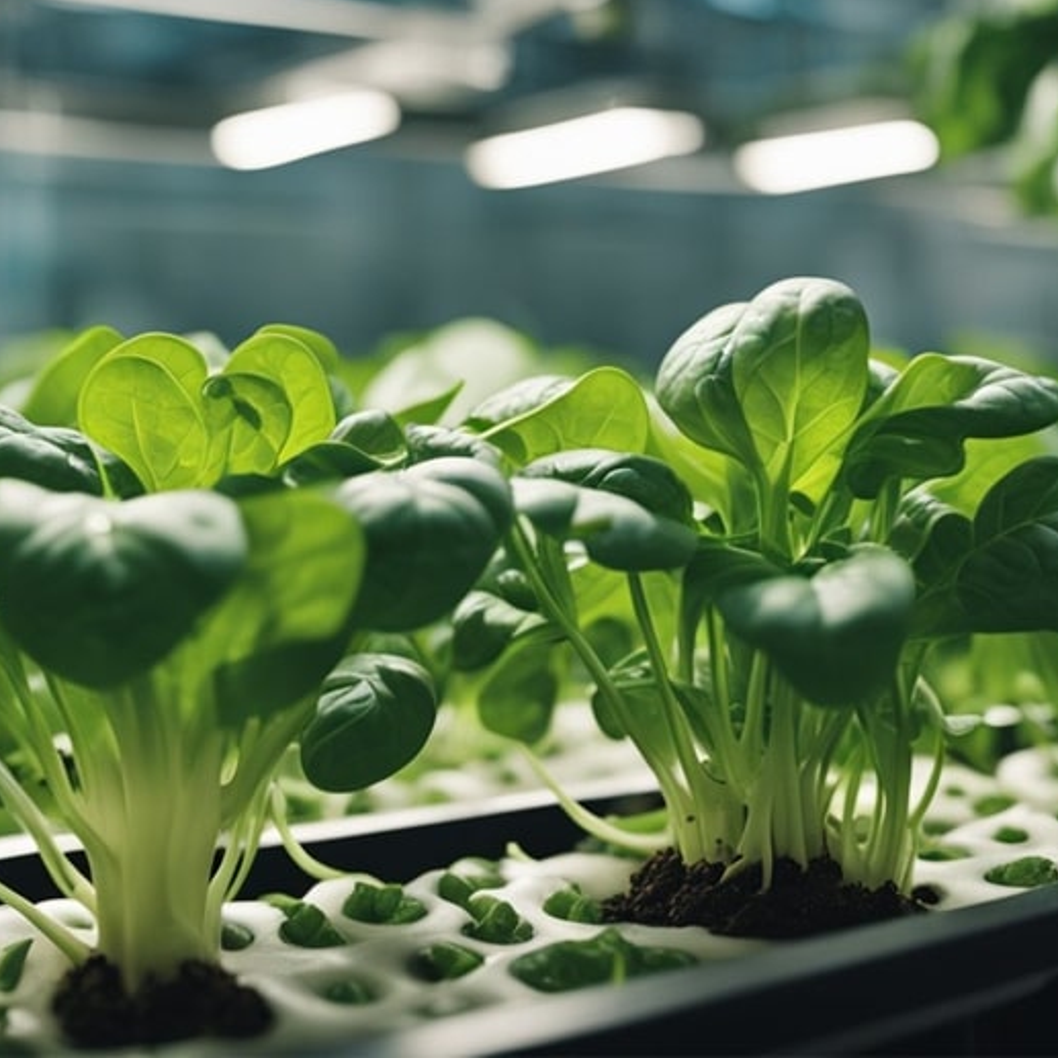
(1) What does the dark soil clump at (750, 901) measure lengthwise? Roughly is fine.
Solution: ~0.09 m.
